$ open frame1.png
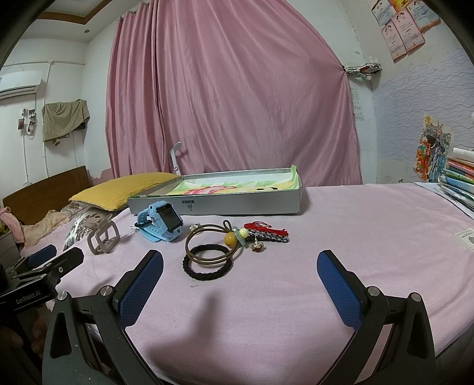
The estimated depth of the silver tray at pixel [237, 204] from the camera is 28 centimetres.
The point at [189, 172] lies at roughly 160 centimetres from the camera.
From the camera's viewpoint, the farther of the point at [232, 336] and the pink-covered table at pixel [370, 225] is the pink-covered table at pixel [370, 225].
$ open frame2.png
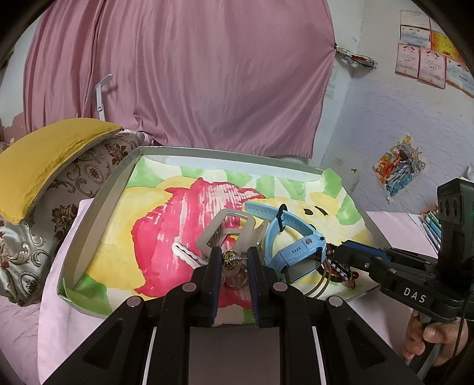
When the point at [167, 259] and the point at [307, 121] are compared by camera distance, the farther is the point at [307, 121].
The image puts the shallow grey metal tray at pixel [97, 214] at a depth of 15 centimetres.
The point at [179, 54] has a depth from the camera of 78 centimetres.
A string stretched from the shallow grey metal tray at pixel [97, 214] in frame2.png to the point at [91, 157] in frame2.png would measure 49 centimetres.
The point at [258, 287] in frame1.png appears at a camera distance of 15 centimetres.
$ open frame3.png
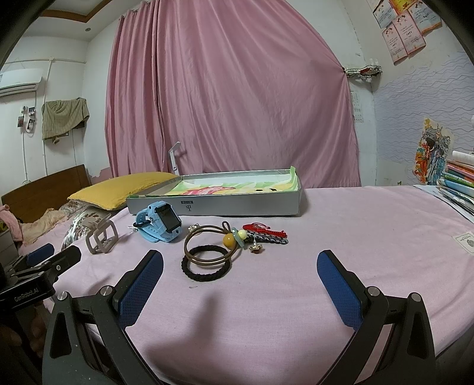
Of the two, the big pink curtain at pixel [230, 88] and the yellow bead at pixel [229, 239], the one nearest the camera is the yellow bead.
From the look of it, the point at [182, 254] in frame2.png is 15 centimetres from the camera.
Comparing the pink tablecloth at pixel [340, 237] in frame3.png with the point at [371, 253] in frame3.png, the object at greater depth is the pink tablecloth at pixel [340, 237] in frame3.png.
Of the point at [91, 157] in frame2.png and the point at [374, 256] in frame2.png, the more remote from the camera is the point at [91, 157] in frame2.png.
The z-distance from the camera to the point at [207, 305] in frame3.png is 13 centimetres.
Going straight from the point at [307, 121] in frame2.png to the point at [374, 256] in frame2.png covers 132 centimetres.
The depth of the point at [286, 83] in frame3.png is 114 centimetres.
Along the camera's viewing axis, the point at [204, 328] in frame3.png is 11 centimetres out.
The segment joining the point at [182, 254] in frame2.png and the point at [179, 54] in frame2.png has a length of 118 centimetres.
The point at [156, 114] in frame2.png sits 103 centimetres from the camera.
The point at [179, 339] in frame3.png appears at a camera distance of 10 centimetres.
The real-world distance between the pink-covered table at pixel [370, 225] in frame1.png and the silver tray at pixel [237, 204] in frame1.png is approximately 20 centimetres.
